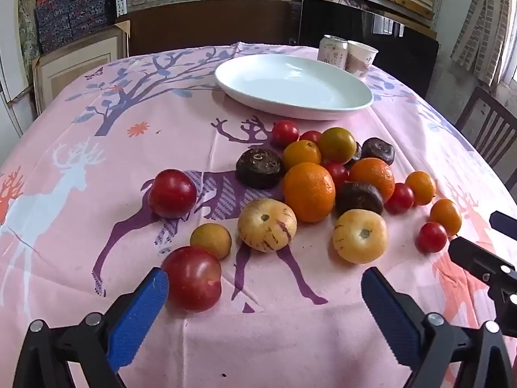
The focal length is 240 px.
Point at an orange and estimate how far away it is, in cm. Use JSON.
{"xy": [309, 188], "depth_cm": 16.9}
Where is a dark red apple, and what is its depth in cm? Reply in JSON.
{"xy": [173, 195], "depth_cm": 16.6}
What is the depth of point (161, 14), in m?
0.786
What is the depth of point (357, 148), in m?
0.246
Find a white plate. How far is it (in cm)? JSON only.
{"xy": [279, 84], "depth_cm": 36.7}
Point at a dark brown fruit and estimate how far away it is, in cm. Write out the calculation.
Position in the image: (260, 169)
Edge pixels: (236, 168), (283, 168)
Size in the image = 283 − 236 = 47 px
Real size ≈ 4.3 cm
Distance = focal length × real size / size in the image = 240 × 4.3 / 47 = 22.0 cm
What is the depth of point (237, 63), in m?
0.373
